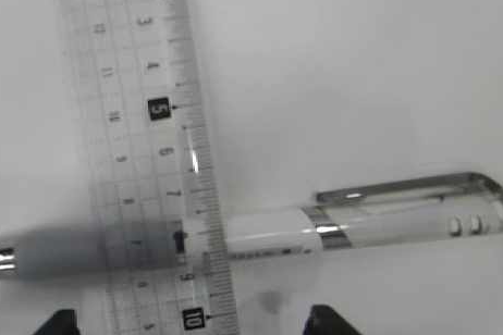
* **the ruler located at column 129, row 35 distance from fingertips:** 7.0 centimeters.
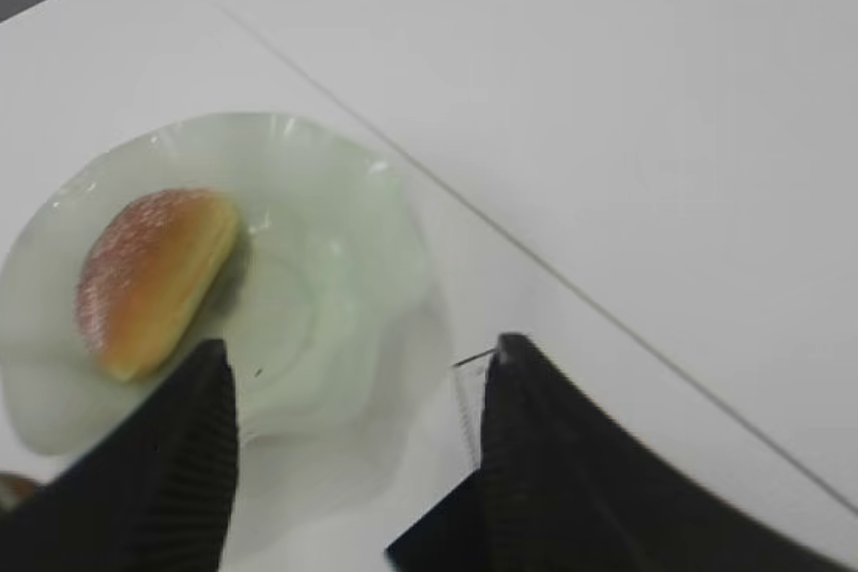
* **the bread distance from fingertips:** 27.1 centimeters.
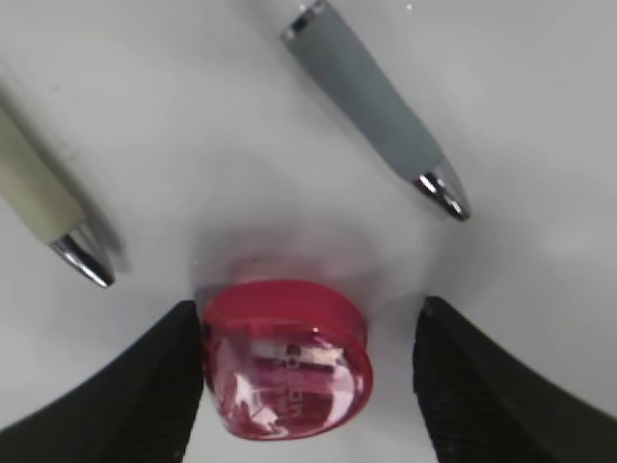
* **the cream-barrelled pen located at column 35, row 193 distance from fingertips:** 6.8 centimeters.
